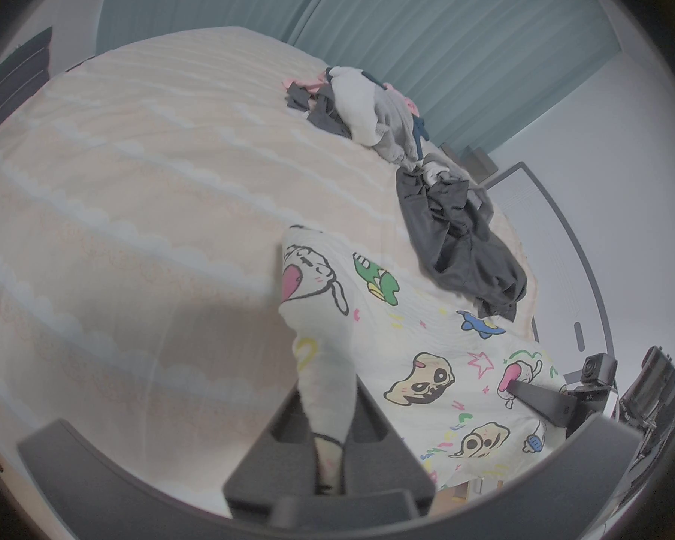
range to the point at column 478, row 125 (millimetres) = 1107
the point at column 214, row 257 vs the point at column 267, row 183 nearer camera = point at column 214, row 257
the point at column 449, row 264 or the point at column 481, row 228 in front = point at column 449, row 264
line length the point at column 493, row 167 to the point at column 478, row 125 (millimetres) = 357
distance from the point at column 449, row 264 to the point at column 214, row 257 (millimetres) = 289
camera depth of the point at column 288, row 347 (millimetres) = 130
